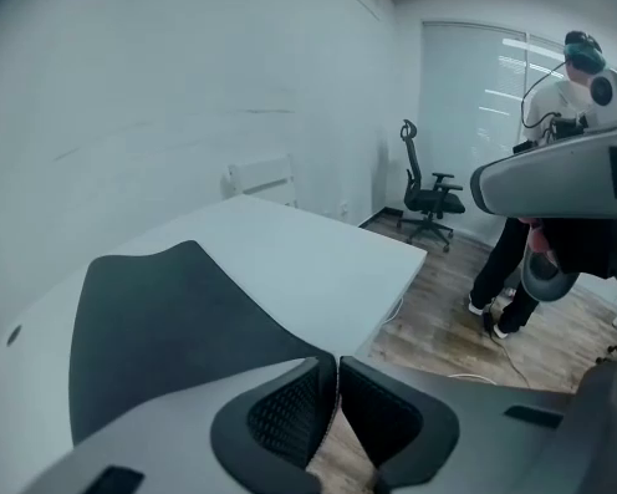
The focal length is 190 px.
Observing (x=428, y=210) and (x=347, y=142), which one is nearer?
(x=347, y=142)

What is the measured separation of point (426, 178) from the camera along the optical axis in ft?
6.397

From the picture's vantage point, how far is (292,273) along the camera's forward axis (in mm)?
251

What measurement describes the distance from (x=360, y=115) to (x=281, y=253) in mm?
1546

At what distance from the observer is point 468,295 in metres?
1.065

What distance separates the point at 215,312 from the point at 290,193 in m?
0.883

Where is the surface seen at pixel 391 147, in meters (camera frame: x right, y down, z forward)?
(0.953, -1.211, 2.019)

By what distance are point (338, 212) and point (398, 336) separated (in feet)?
3.357

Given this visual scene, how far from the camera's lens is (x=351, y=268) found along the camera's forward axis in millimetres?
250

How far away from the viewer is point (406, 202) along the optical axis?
1725 mm

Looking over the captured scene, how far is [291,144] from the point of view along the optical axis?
953 mm

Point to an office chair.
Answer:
[431, 192]

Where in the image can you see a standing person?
[503, 259]

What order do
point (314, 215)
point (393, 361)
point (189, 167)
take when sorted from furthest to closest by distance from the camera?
point (393, 361) → point (189, 167) → point (314, 215)

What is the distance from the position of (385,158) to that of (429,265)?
127.7 centimetres

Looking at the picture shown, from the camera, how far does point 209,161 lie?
679 millimetres

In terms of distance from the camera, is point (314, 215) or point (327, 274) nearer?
point (327, 274)

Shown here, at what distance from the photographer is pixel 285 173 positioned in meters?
0.924

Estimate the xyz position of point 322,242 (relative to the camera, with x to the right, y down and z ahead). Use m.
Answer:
(0.024, -0.009, 0.316)
